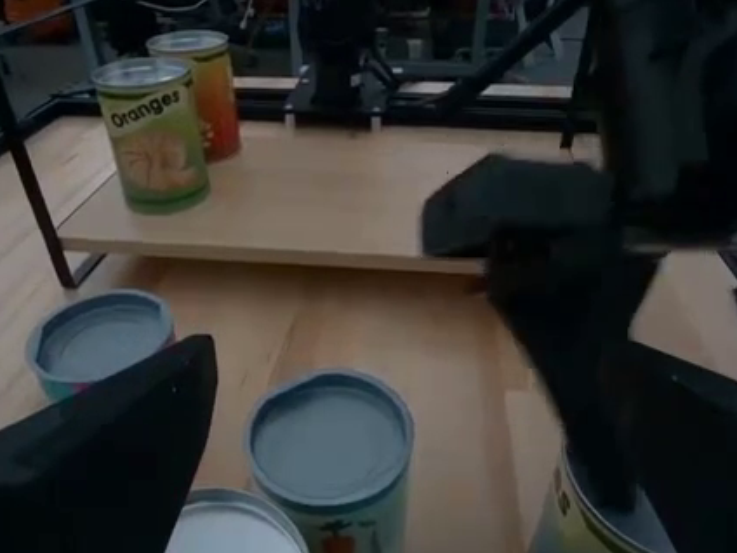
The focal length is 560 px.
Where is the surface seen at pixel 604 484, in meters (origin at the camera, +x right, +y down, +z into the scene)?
(0.072, 0.063, 0.171)

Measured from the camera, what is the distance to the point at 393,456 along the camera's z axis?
18.6 centimetres

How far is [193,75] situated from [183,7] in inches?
124.35

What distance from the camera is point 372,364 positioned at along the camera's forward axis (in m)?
0.359

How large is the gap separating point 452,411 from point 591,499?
0.507ft

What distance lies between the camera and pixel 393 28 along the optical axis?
295.4cm

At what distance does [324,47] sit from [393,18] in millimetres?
2550

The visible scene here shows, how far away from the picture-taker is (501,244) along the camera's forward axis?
0.527 feet

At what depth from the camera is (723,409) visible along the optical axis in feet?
0.255

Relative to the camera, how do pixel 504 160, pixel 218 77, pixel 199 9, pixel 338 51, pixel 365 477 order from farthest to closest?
pixel 199 9, pixel 338 51, pixel 218 77, pixel 365 477, pixel 504 160

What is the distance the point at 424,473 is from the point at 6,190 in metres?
0.504

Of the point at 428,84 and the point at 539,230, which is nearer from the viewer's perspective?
the point at 539,230

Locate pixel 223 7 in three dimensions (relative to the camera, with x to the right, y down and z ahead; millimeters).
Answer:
(-833, -1542, 3197)

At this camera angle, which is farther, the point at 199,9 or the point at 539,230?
the point at 199,9

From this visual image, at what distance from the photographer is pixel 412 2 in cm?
290.6

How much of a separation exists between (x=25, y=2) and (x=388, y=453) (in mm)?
4878

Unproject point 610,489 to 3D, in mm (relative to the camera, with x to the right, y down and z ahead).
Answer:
(74, 65, 171)

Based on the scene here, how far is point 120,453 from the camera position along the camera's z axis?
0.070 metres

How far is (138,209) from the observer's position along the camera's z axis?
421 mm

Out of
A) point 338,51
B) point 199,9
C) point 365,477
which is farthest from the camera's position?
point 199,9

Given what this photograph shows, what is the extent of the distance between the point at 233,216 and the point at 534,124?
1.389ft

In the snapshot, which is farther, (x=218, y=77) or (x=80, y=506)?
(x=218, y=77)

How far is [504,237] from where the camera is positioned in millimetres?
139
